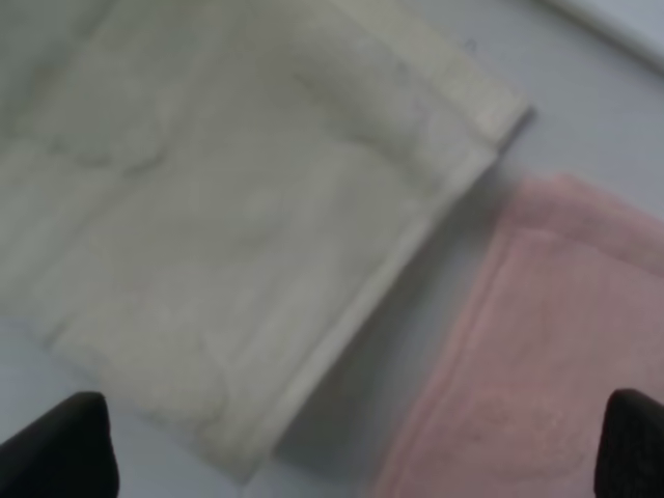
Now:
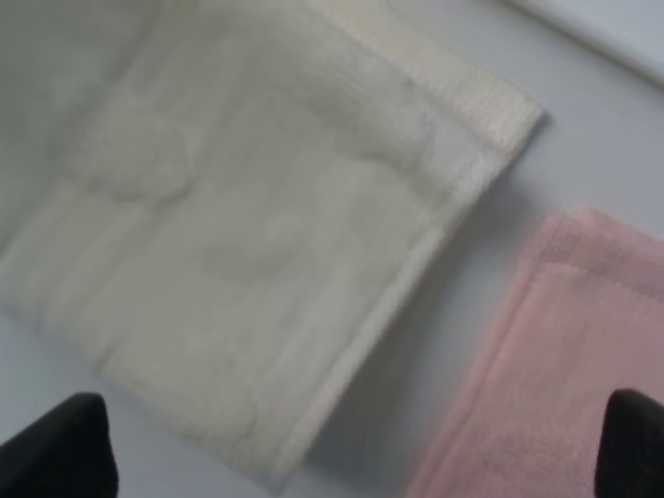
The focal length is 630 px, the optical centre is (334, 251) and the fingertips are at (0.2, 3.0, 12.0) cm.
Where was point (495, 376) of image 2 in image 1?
[473, 344]
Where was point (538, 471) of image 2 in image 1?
[519, 439]
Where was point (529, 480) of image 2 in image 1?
[510, 448]
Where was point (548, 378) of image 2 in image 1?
[526, 345]
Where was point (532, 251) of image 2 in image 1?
[508, 218]
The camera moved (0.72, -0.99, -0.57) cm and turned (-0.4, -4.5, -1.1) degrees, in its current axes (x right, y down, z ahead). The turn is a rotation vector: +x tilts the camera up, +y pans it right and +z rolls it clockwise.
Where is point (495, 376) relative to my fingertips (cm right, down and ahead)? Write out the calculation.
In image 1: (473, 344)
Lens distortion: small
Without the rotation = (473, 344) rotated by (0.4, 4.5, 1.1) degrees = (524, 345)
Disparity in y = 345 - 376 = -31 px
Pixels from centre = 345 - 251 = 94 px
Depth = (focal length × move down - pixels from centre × move ahead) / disparity = (630 × (-0.99) - 94 × (-0.57)) / (-31) = (-623.7 - (-53.58)) / (-31) = -570.12 / (-31) = 18.4 cm
Right of the camera = (x - centre x) × depth / focal length = (495 - 334) × 18.4 / 630 = 4.7 cm
Down from the camera = (y - centre y) × depth / focal length = (376 - 251) × 18.4 / 630 = 3.7 cm
Offset = (right, down, depth) - fingertips = (4.7, 3.7, 18.4) - (0.2, 3.0, 12.0) = (4.5, 0.7, 6.4) cm
Between the fingers? no
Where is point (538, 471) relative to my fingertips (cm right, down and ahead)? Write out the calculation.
In image 1: (519, 439)
Lens distortion: small
Without the rotation = (519, 439) rotated by (0.4, 4.5, 1.1) degrees = (570, 443)
Disparity in x = 570 - 538 = 32 px
Pixels from centre = 570 - 334 = 236 px
Depth = (focal length × move right - pixels from centre × move ahead) / disparity = (630 × 0.72 - 236 × (-0.57)) / 32 = (453.6 - (-134.52)) / 32 = 588.12 / 32 = 18.4 cm
Right of the camera = (x - centre x) × depth / focal length = (538 - 334) × 18.4 / 630 = 6.0 cm
Down from the camera = (y - centre y) × depth / focal length = (471 - 251) × 18.4 / 630 = 6.4 cm
Offset = (right, down, depth) - fingertips = (6.0, 6.4, 18.4) - (0.2, 3.0, 12.0) = (5.8, 3.4, 6.4) cm
Between the fingers? no
